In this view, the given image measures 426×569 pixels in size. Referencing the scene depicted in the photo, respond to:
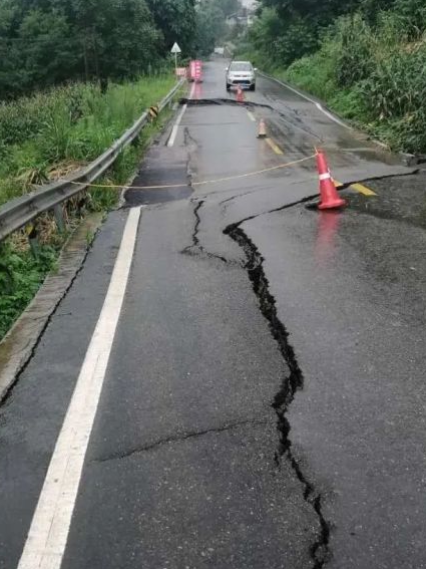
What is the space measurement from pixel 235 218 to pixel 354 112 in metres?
12.3

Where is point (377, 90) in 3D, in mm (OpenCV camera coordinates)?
(4373, -5172, 16519)

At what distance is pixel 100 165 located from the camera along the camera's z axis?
935 centimetres

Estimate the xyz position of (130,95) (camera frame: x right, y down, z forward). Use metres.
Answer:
(-2.74, -6.20, 19.75)

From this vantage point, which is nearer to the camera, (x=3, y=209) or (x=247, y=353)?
(x=247, y=353)

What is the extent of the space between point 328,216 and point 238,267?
7.29 ft

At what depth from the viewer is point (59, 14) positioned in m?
35.5

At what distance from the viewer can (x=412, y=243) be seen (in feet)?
20.2

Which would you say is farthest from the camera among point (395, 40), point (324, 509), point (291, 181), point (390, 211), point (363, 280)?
point (395, 40)

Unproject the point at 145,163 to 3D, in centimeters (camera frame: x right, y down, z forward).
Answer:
(-143, -255, 1261)

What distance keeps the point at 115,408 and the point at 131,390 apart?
210 mm

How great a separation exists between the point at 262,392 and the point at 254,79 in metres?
30.6

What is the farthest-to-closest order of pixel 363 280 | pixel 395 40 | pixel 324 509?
pixel 395 40, pixel 363 280, pixel 324 509

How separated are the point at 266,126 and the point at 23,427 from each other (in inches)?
589

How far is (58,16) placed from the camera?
35259mm

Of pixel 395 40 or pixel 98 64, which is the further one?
pixel 98 64

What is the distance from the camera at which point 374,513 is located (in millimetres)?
2414

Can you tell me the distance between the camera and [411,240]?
20.5ft

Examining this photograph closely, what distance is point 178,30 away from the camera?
48080mm

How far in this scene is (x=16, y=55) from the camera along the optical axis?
36.0m

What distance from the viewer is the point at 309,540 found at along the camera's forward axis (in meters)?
2.28

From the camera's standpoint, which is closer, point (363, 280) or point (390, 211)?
point (363, 280)

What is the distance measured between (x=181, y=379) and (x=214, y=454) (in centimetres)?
79
